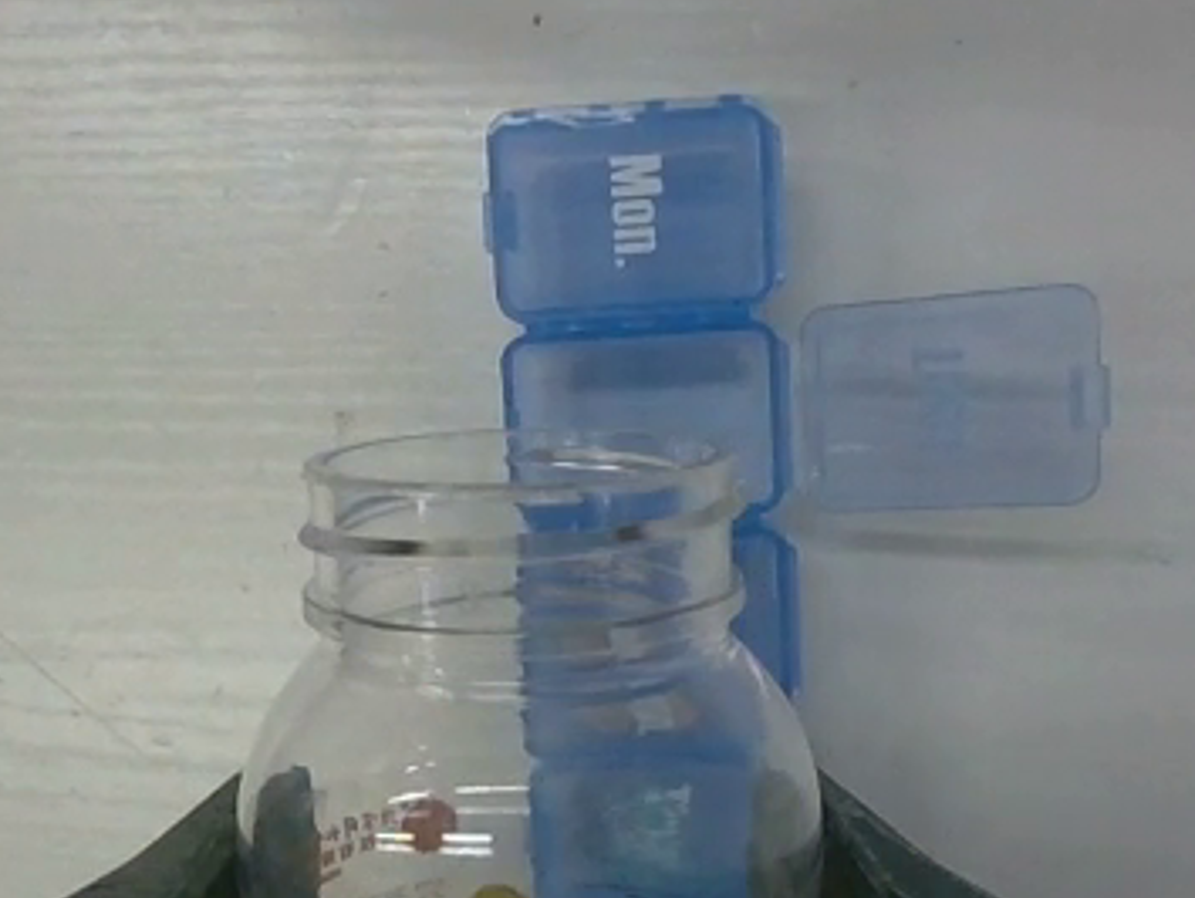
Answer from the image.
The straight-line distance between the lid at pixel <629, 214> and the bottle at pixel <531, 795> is 10.6 centimetres.
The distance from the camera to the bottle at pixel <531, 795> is 9.4 centimetres.
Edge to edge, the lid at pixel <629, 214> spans 3.9 centimetres.
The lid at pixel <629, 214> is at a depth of 17.6 centimetres.
